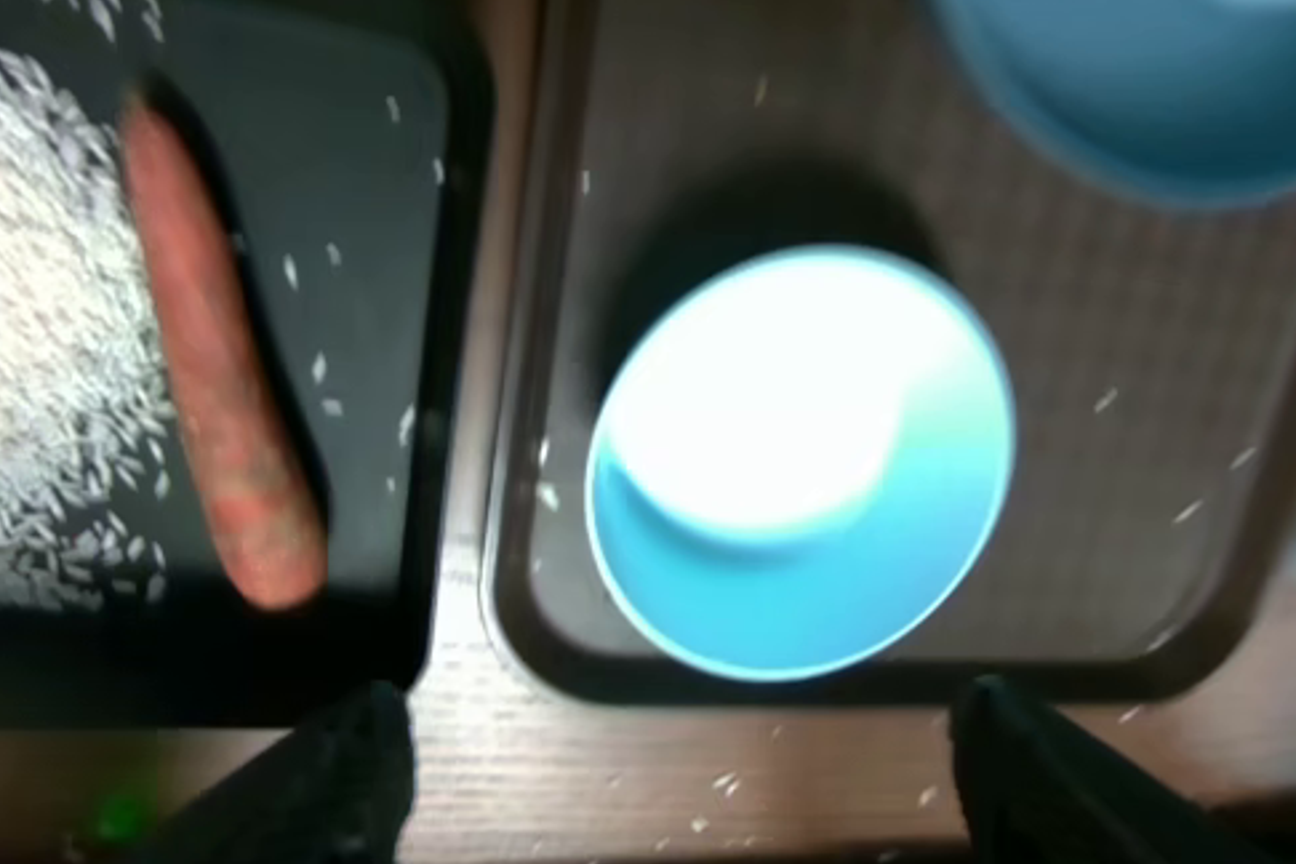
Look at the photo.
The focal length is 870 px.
The carrot stays where it is. Does the brown tray at (766, 121) need to be moved left or right to reach it?
Answer:
left
Should the black tray at (310, 38) go left or right if it is to be horizontally centred in this photo?
Answer:
right
